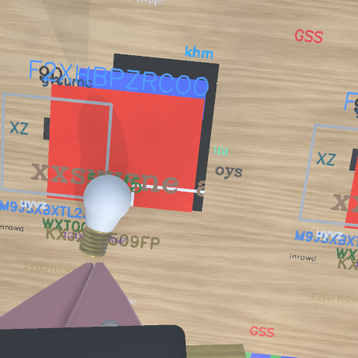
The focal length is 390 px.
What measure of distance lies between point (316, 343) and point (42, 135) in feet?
0.611

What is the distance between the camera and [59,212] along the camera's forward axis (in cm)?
20.2

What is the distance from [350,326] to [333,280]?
0.029 metres

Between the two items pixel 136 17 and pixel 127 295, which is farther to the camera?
pixel 127 295

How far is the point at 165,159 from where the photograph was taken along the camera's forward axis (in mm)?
197

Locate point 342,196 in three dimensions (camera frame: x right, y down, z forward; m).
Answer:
(0.084, 0.009, 0.201)

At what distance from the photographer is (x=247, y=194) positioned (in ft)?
0.659

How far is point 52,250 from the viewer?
0.206 metres

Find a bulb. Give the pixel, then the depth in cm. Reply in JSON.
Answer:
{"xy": [103, 212], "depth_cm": 17.9}

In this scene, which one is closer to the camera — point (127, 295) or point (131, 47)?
point (131, 47)

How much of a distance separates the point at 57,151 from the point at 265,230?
0.115 meters

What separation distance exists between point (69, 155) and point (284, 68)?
0.115m

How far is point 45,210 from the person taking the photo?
0.202 metres

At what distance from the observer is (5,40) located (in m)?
0.186

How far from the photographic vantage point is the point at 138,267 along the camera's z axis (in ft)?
0.682

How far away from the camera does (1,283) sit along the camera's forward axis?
210 mm

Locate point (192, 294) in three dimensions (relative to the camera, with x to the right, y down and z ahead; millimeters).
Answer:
(7, 63, 211)
